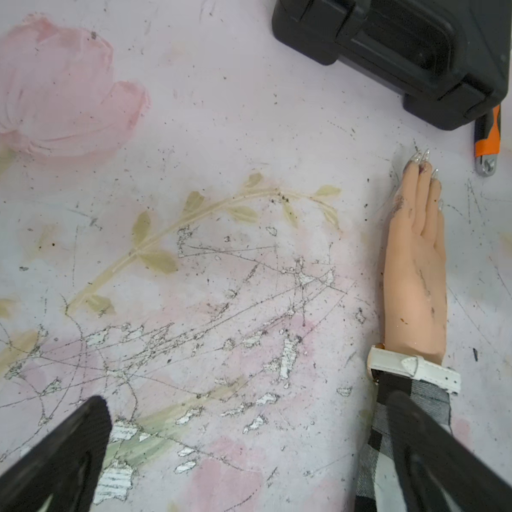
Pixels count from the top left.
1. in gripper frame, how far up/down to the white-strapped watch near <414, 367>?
You'd move 8.5 cm down.
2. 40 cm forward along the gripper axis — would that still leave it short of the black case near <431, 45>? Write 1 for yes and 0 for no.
0
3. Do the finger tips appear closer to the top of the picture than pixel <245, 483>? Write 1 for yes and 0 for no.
1.
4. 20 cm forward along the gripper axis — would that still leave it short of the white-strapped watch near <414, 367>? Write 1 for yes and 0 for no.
0
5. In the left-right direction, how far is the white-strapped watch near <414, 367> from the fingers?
Approximately 12.6 cm right.
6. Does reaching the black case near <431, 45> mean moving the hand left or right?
Right.
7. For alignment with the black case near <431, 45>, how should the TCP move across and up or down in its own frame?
It's 17.7 cm right and 12.8 cm up.
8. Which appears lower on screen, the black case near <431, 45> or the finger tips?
In the photo, the finger tips appear lower than the black case near <431, 45>.
